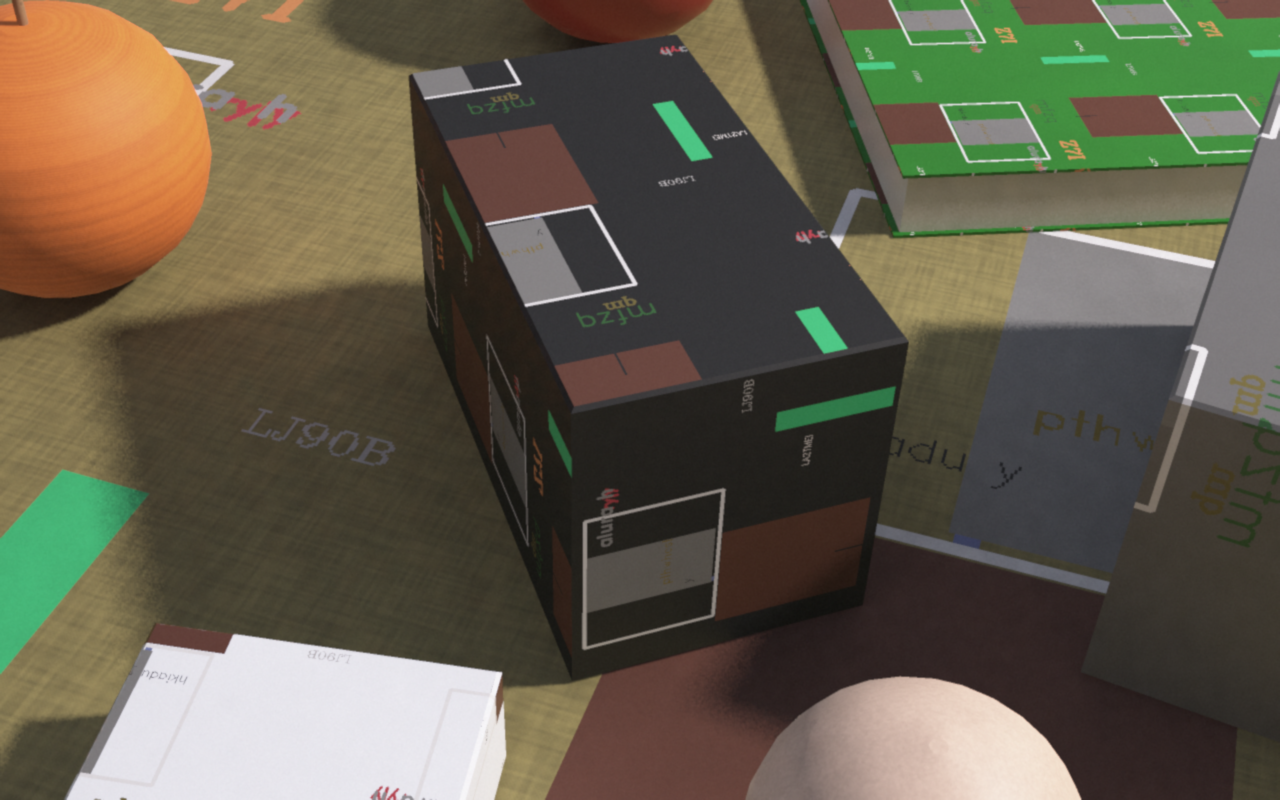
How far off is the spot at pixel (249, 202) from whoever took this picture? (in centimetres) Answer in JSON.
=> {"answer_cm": 44}
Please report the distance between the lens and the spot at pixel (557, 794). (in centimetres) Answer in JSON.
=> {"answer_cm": 30}
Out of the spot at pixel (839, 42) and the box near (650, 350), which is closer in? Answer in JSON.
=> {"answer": "box near (650, 350)"}
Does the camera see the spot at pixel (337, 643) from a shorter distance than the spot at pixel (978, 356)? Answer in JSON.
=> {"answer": true}
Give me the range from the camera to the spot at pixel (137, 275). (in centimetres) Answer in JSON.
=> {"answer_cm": 40}
